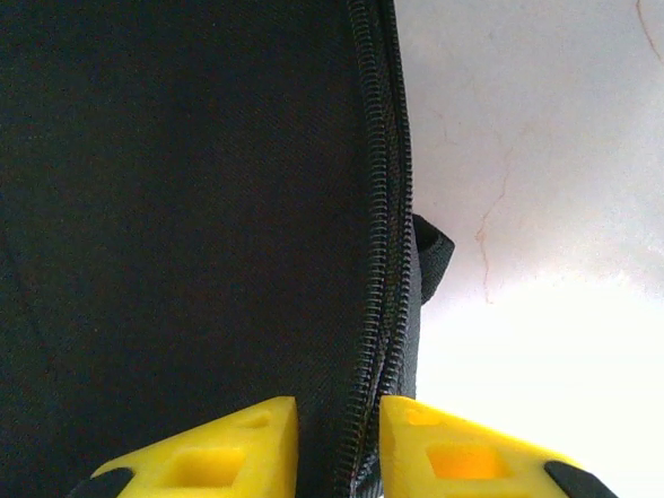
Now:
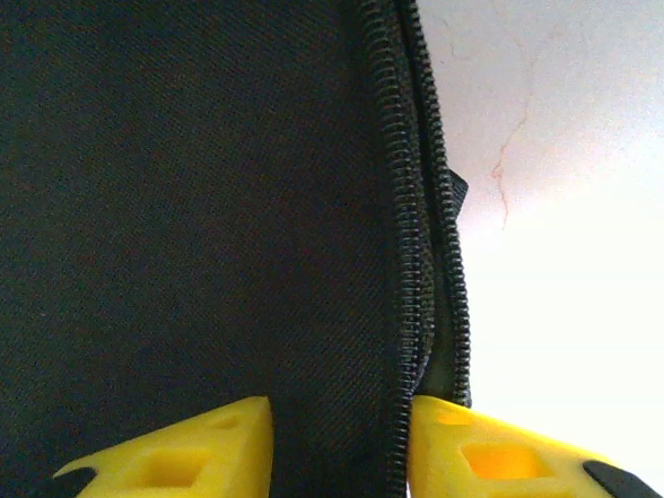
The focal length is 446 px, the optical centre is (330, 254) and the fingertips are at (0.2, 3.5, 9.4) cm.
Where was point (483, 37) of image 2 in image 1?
[470, 128]
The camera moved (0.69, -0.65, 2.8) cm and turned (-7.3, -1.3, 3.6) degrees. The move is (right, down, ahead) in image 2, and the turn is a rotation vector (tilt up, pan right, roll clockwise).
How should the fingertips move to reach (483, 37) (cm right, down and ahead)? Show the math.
In image 1: (470, 128)
Lens distortion: small, but there's too little parallax to triangulate reliably
Estimated depth ≈ 15.4 cm
Right of the camera ≈ 5.4 cm
Down from the camera ≈ -7.6 cm
From the fingertips = (right, down, depth) − fingertips = (5.4, -7.6, 15.4) − (0.2, 3.5, 9.4) = (5.2, -11.1, 6.0) cm
Between the fingers? no
